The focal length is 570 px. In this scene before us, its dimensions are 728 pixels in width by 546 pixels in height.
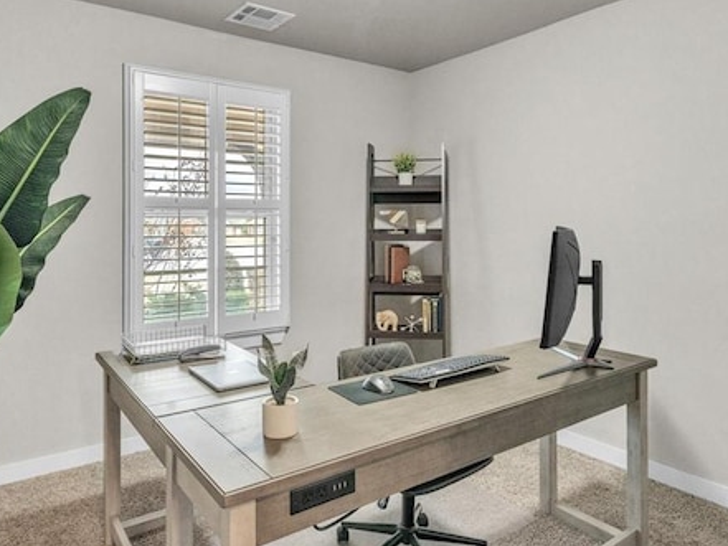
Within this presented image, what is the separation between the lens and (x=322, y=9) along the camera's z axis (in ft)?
10.4

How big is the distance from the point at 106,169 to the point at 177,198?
0.42m

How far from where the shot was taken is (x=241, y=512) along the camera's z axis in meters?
1.32

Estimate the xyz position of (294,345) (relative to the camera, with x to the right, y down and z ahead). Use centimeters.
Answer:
(-48, 51, 407)

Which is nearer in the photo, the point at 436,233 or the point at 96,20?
the point at 96,20

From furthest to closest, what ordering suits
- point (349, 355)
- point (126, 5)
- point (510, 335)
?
point (510, 335), point (126, 5), point (349, 355)

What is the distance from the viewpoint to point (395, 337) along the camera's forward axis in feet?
13.3

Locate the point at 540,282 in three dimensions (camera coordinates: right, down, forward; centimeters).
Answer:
(113, 6, 358)

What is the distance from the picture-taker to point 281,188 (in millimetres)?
3891

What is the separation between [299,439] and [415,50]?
3.14 metres

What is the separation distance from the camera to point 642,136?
2983 mm

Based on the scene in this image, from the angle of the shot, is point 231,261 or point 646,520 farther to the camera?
point 231,261

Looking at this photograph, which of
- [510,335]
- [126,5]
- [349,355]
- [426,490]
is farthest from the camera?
[510,335]

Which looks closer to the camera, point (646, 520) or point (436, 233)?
point (646, 520)

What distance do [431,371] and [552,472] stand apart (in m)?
1.05

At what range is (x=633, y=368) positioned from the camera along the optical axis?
7.46ft

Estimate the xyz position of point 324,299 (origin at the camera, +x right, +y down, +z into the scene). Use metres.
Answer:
(-0.29, 0.19, 4.20)

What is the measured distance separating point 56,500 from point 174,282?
1254 mm

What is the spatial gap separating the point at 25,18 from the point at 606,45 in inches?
125

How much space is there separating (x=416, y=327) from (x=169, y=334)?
74.0 inches

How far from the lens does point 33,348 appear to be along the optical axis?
125 inches

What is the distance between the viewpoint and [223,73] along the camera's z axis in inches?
143

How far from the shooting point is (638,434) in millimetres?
2324
